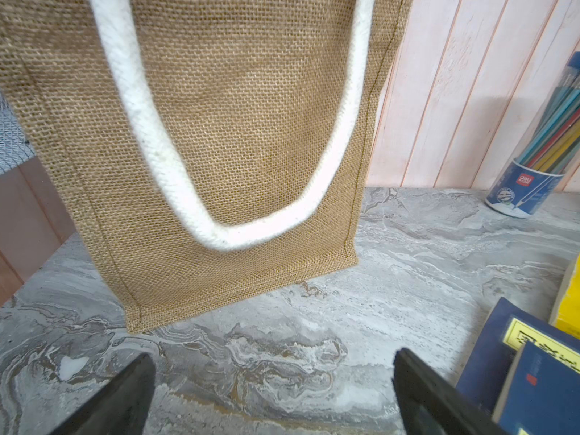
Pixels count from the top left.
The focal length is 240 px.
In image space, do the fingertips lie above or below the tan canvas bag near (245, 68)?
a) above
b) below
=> b
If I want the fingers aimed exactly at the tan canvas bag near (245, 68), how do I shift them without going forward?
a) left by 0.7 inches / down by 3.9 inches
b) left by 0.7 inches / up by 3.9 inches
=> b
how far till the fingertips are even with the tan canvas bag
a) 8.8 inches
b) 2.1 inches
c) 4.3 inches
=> c
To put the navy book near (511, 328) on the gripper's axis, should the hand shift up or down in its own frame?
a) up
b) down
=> b
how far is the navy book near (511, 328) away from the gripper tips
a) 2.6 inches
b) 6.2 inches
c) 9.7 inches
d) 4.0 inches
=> c
